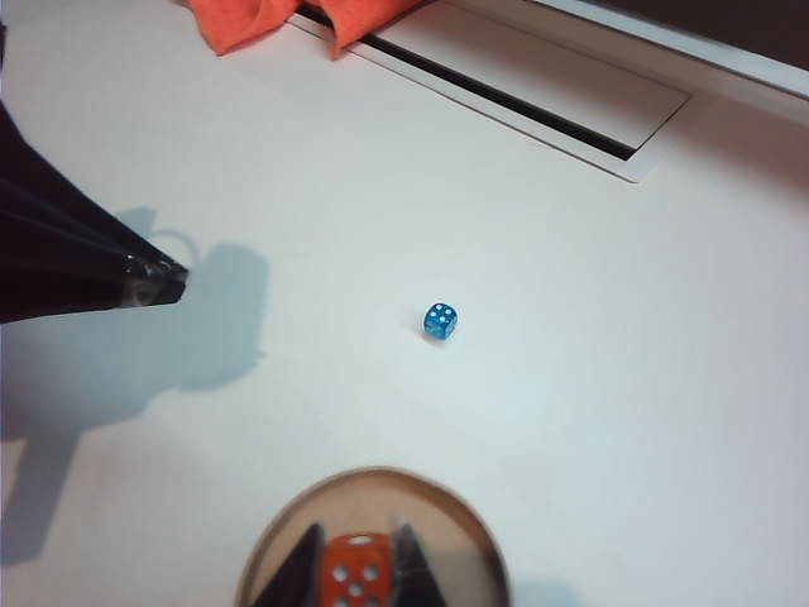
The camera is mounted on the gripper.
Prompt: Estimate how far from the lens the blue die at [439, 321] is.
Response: 0.254 m

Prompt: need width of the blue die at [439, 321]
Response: 0.014 m

